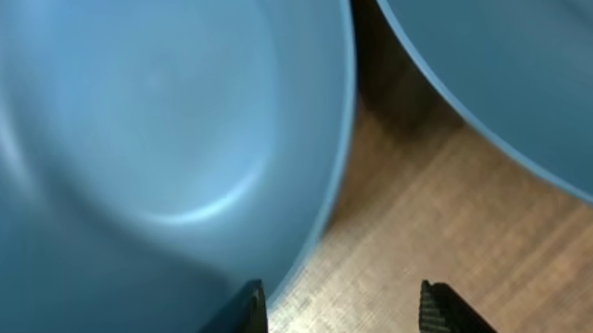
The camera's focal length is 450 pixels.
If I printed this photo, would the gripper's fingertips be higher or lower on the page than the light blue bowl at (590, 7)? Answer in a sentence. The gripper's fingertips are lower in the photo.
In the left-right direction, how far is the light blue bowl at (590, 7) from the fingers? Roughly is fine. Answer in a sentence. The side-to-side move that centers the gripper on the light blue bowl at (590, 7) is 71 mm to the right.
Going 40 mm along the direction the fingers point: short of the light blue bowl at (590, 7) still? Yep.
